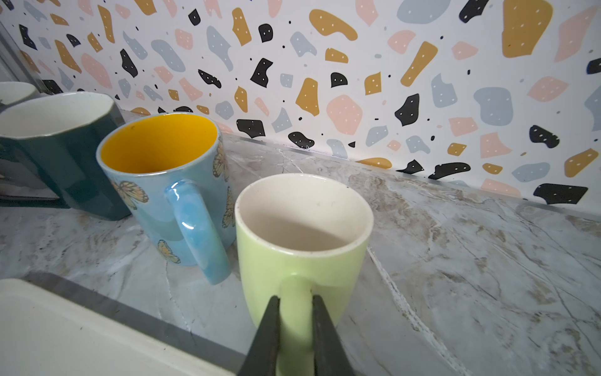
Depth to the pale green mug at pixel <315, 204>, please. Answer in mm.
158 mm
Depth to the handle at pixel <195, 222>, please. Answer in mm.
131 mm
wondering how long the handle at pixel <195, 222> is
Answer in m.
0.075 m
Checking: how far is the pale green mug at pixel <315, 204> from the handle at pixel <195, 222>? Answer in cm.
8.2 cm
